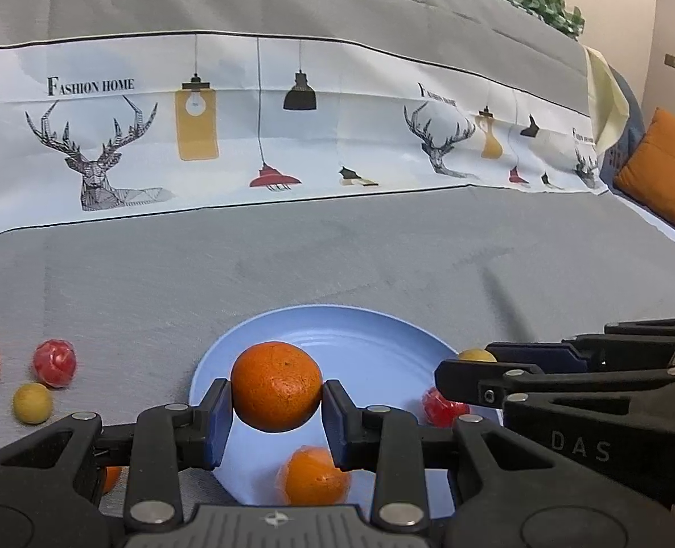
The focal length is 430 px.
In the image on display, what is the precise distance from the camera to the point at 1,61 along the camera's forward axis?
0.38m

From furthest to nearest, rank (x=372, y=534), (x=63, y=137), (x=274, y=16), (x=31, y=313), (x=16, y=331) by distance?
(x=274, y=16) > (x=63, y=137) > (x=31, y=313) > (x=16, y=331) > (x=372, y=534)

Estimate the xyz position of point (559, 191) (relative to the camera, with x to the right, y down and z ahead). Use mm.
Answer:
(576, -213, 972)

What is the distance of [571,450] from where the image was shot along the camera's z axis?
9.9cm

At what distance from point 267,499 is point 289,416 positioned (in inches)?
3.87

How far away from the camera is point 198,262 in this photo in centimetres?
40.7

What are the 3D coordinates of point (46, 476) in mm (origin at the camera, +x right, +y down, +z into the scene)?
(-51, 37, 56)

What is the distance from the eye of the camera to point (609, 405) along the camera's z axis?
10.0 centimetres

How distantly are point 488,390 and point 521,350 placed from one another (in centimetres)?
4.8

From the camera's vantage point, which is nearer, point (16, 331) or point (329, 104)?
point (16, 331)

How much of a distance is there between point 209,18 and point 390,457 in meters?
0.65

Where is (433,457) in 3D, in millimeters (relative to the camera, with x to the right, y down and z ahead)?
(25, 44, 96)

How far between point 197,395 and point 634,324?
9.51 inches

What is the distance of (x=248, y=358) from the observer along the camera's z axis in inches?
6.05

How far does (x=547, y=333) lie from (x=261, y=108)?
513 mm

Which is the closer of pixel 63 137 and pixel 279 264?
pixel 279 264

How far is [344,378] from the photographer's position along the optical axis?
302mm

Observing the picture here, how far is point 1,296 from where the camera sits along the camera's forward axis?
0.956 feet

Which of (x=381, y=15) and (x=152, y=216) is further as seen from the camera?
(x=381, y=15)

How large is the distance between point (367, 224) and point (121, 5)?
477 mm

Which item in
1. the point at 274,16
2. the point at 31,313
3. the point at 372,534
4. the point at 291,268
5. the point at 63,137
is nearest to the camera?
the point at 372,534

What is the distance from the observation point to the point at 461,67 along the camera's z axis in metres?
0.79

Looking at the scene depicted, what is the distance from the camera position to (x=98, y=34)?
0.46 metres
